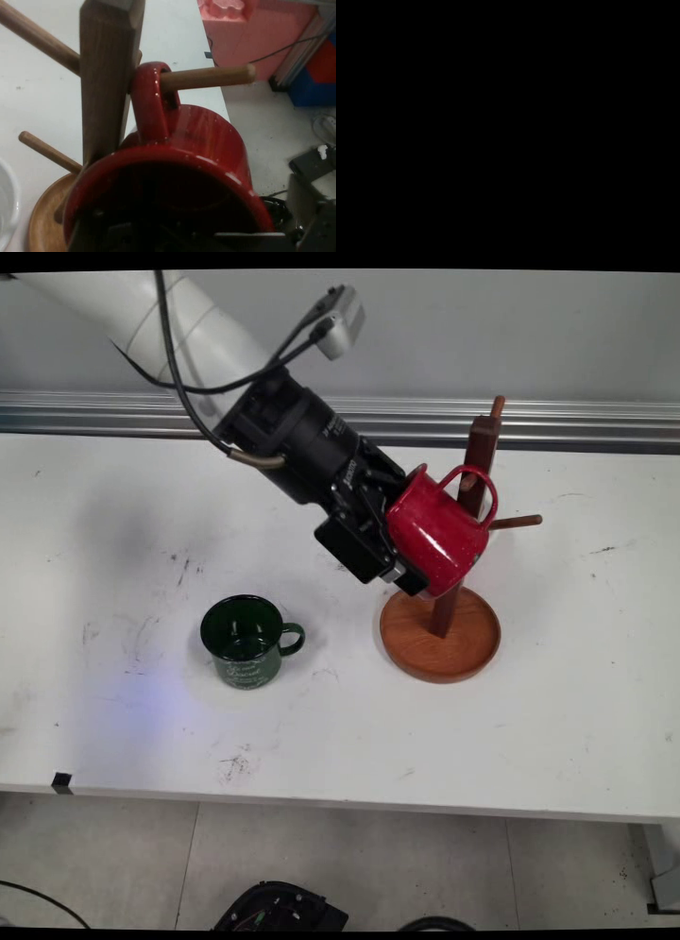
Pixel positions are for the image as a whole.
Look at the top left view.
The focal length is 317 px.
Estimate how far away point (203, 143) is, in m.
0.147
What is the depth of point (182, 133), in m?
0.153
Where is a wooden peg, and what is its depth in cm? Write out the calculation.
Location: (207, 78)
Opposite edges: (161, 82), (255, 73)
Size in the image = sqrt((255 - 161)^2 + (82 - 73)^2) = 94 px
Actual size ≈ 4.3 cm
Depth = focal length * actual size / size in the image = 317 * 4.3 / 94 = 14.5 cm
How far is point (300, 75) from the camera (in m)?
1.359
